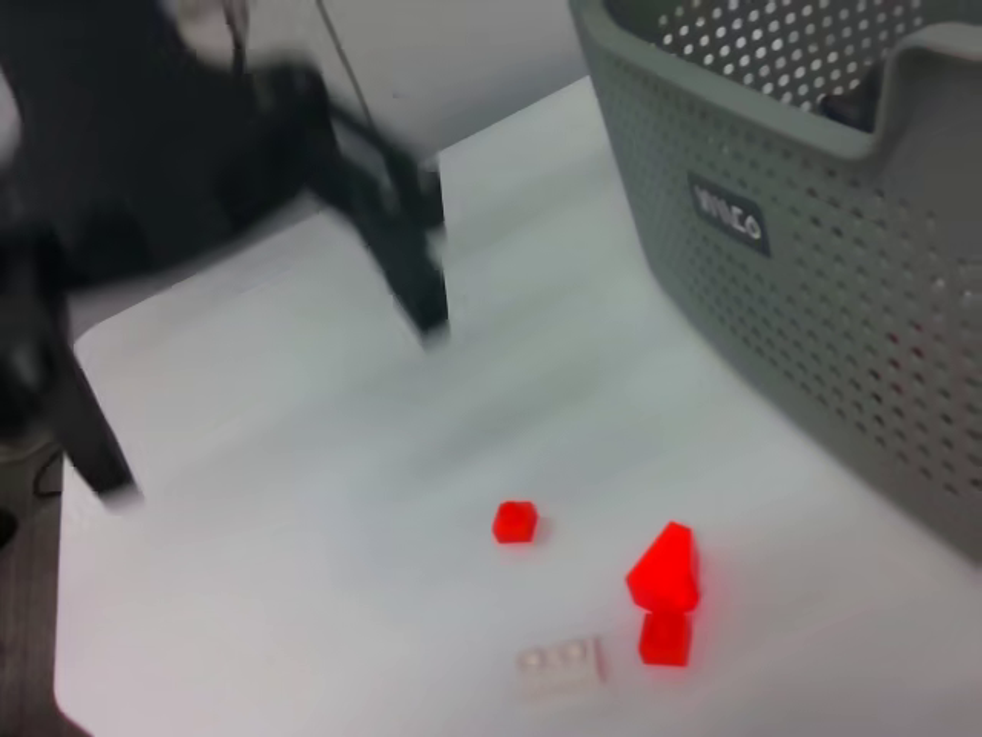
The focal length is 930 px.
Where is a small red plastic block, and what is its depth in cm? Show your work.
Pixel: (663, 582)
Opposite edges: (660, 535), (663, 607)
Size in pixels = √((663 − 660)² + (607 − 535)²) = 72 px
Actual size ≈ 2.7 cm
Distance from the camera = focal length × actual size ÷ size in pixels = 930 × 2.7 ÷ 72 = 34.9 cm
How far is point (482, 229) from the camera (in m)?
0.63
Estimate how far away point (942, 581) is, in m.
0.32
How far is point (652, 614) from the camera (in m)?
0.34
